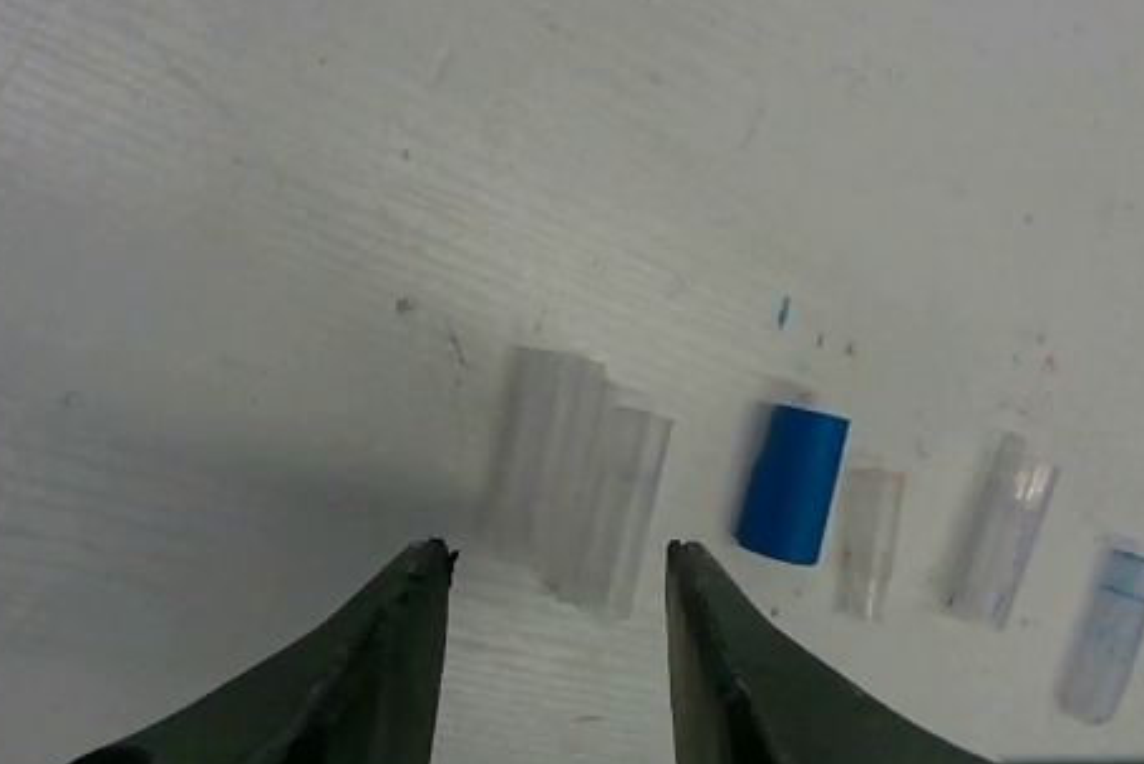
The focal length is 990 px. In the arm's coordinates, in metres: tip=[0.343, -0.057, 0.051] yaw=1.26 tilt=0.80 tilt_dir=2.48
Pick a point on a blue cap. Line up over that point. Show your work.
Blue cap: pixel (797, 467)
Spot straight below the gripper: (505, 506)
Offset right in the picture ≈ 0.057 m
Offset up in the picture ≈ 0.007 m
Picture right, in the arm's axes = (cos(yaw), sin(yaw)) = (cos(1.26), sin(1.26)) = (0.306, 0.952)
Picture up, in the arm's axes = (-sin(yaw), cos(yaw)) = (-0.952, 0.306)
Move = offset right × picture right + offset up × picture up = 0.057 × (0.306, 0.952) + 0.007 × (-0.952, 0.306) = (0.011, 0.056) m
Target = tip + move = (0.343, -0.057) + (0.011, 0.056) = (0.354, -0.001) m
Length of the move = √(0.011² + 0.056²) = 0.057 m
Lined up before moving (within 0.02 m)? 0.057 ≥ 0.02, so no
